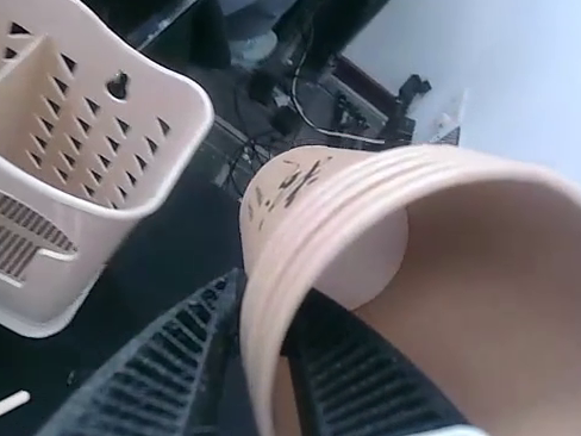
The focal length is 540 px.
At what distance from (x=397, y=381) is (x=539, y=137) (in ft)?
3.688

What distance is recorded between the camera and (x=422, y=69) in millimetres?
1626

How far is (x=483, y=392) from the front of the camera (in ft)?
0.503

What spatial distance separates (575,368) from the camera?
139mm

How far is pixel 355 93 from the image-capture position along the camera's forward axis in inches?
69.98

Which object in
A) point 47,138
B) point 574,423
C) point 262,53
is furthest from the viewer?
point 262,53

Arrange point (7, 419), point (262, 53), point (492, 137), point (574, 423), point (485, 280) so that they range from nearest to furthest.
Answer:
point (574, 423) → point (485, 280) → point (7, 419) → point (492, 137) → point (262, 53)

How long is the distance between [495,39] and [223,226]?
1.230 m

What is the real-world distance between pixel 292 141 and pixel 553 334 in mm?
1484

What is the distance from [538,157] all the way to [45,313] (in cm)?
100.0

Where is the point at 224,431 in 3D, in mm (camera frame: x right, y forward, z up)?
(-40, 332, -130)

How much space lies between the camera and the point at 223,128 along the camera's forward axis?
4.897ft

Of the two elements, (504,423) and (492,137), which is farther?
(492,137)

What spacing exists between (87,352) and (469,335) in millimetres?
226

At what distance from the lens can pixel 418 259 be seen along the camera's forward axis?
0.601ft

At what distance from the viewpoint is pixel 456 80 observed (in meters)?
1.471

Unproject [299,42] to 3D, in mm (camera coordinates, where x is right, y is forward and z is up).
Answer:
(29, 1762, 574)

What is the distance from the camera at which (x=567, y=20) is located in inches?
46.18

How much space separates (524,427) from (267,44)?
1611 mm

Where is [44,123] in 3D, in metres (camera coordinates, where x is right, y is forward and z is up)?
(-0.157, 0.350, 0.060)

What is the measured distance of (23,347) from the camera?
295 millimetres

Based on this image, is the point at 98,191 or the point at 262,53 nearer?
the point at 98,191

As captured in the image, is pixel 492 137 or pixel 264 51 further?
pixel 264 51
